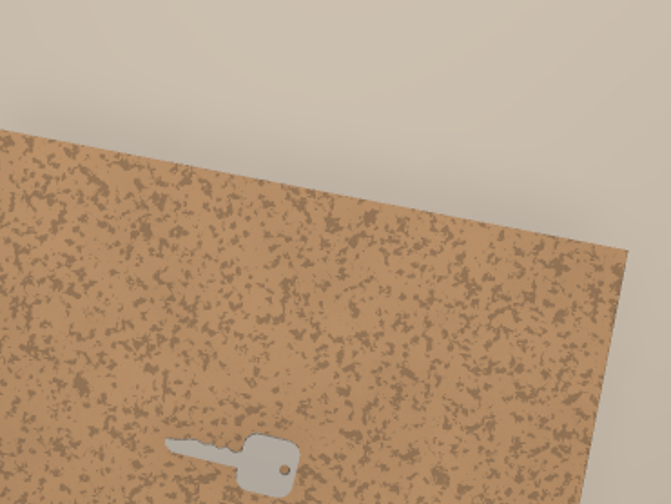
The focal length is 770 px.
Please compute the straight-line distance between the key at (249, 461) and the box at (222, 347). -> 0.044 m
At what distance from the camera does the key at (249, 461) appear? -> 0.281 m
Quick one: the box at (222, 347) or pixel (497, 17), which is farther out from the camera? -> Pixel (497, 17)
